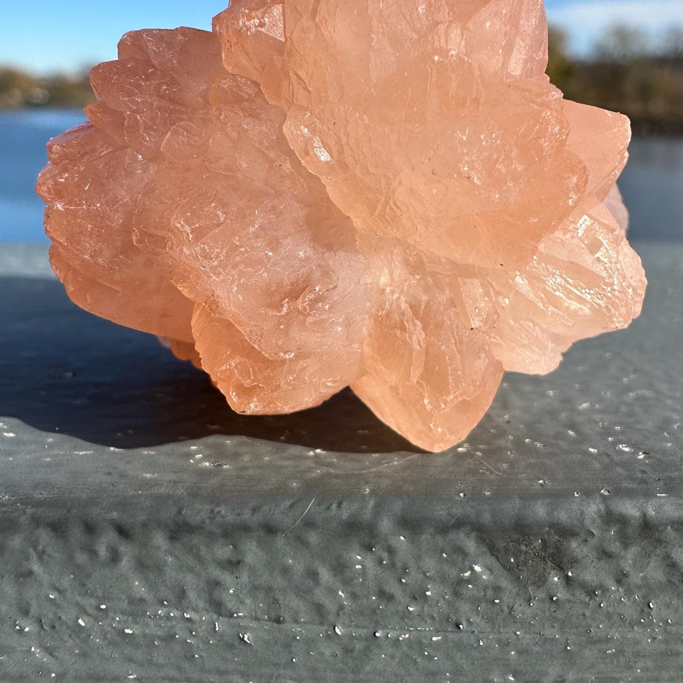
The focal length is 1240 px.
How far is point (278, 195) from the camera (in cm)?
13.9
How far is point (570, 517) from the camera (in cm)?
13.3
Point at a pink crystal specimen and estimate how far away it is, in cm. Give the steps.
Position in the image: (351, 190)
Endpoints: (46, 168), (625, 213)
Apparent size = √((625 − 46)² + (213 − 168)²) = 581 px
Real size ≈ 6.5 cm
Depth = focal length × real size / apparent size = 1240 × 6.5 / 581 = 13.9 cm
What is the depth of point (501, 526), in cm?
13.2
